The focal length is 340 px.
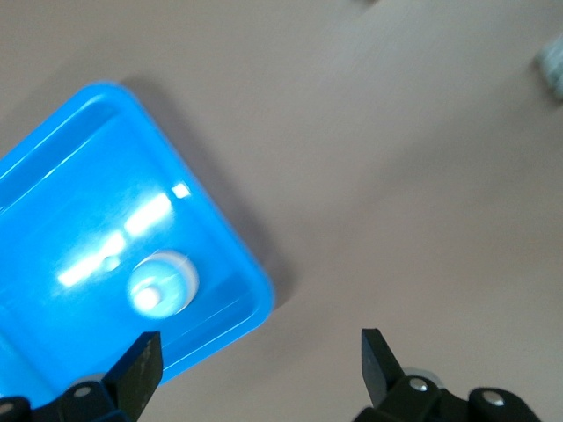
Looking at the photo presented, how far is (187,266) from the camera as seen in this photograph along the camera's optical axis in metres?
0.330

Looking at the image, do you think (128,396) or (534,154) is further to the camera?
(534,154)

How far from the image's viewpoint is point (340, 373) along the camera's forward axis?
1.153ft

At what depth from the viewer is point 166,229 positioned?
1.097ft

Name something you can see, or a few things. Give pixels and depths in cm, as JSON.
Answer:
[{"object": "tray", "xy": [53, 185], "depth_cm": 33.5}]

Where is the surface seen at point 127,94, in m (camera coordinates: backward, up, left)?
(-0.284, 0.099, 0.131)

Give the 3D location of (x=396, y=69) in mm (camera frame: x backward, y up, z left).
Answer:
(-289, 122, -96)

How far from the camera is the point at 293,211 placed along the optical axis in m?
0.322

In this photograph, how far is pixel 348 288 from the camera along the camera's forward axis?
0.332 m

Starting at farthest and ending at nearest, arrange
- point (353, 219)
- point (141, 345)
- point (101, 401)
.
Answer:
point (353, 219), point (141, 345), point (101, 401)

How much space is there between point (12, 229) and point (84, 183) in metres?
0.097

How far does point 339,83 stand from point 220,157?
0.412ft

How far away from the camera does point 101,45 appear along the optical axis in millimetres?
305

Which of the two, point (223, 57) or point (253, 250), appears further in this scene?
point (253, 250)

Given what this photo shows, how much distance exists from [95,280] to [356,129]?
0.992 ft

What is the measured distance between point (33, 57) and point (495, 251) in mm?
464

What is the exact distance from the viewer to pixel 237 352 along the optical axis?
1.173 ft

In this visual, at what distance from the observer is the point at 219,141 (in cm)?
31.4
